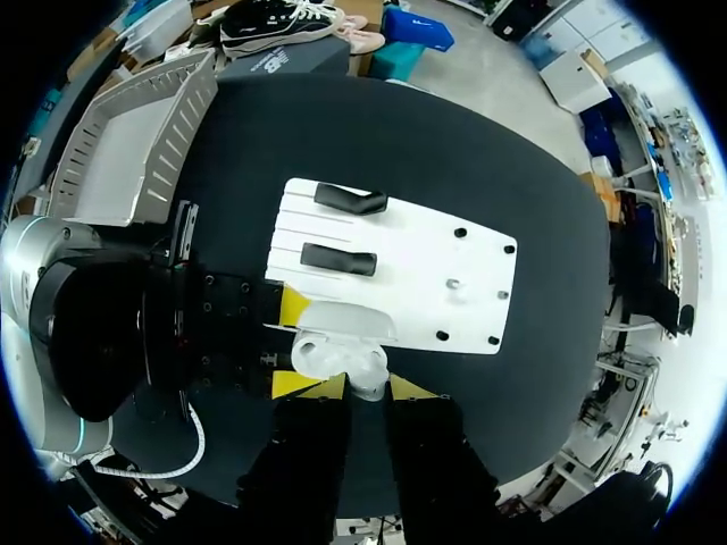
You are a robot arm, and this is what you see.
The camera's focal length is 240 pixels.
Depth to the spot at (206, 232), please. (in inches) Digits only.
8.8

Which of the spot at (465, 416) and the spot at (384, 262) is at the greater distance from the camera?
spot at (465, 416)

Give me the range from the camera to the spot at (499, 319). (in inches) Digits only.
11.0

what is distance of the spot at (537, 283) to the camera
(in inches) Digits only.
11.8

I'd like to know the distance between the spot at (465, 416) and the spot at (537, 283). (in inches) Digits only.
9.0

